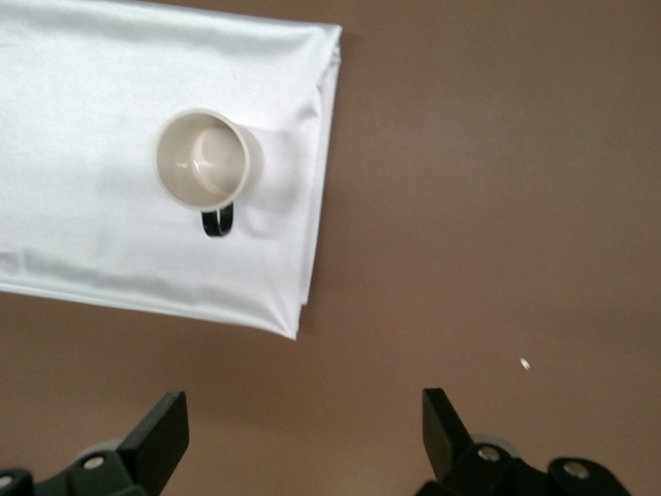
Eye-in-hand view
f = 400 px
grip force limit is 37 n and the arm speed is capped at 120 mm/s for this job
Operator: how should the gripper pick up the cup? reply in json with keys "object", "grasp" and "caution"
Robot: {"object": "cup", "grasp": "close the jaws gently on the rim or around the body", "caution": "it may be breakable, so use light force and lift slowly"}
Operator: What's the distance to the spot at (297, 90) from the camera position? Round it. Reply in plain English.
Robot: About 43 centimeters from the camera.
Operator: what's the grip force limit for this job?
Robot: 37 n
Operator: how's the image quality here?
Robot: it's a little soft and grainy, but the main things are easy to make out.
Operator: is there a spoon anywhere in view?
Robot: no, there isn't
